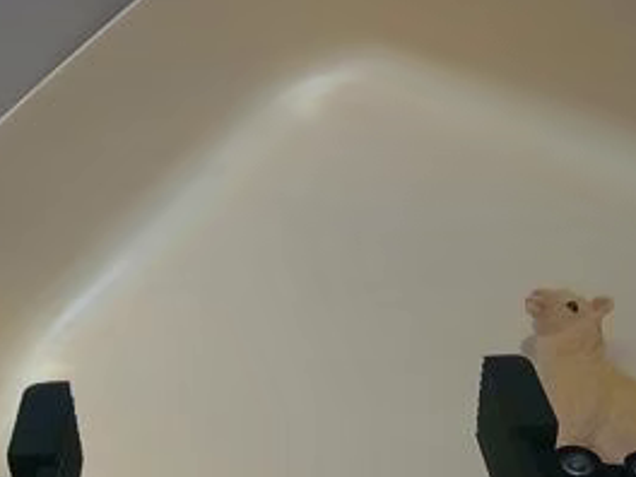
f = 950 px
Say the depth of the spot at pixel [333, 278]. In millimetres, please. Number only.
352
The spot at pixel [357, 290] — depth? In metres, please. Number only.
0.347
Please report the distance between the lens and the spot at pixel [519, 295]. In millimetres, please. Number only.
334
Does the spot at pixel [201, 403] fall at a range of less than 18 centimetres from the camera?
Nope.
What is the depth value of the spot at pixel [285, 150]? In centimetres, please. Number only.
39.6
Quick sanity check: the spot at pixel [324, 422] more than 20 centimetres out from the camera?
Yep.
